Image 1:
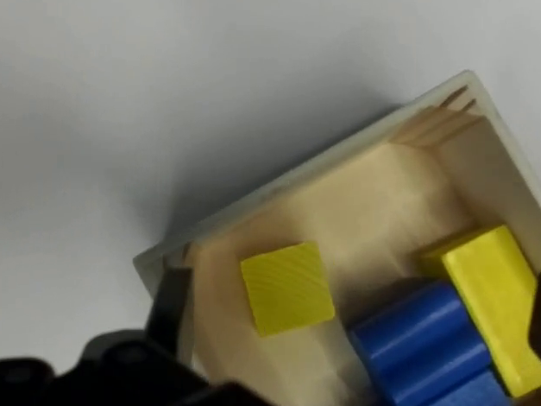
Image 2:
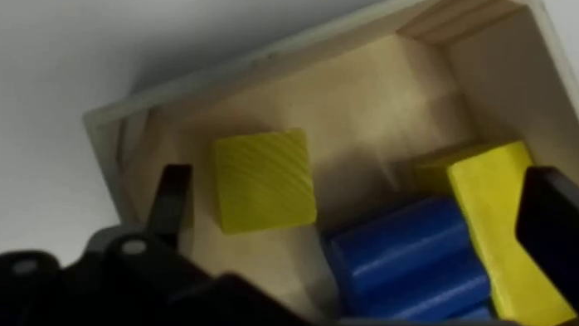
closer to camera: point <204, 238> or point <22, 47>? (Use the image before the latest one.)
point <204, 238>
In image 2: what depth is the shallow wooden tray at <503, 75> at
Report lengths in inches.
7.9 inches
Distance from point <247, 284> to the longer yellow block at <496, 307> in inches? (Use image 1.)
3.7 inches
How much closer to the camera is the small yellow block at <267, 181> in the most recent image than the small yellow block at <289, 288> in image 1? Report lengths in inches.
1.8 inches
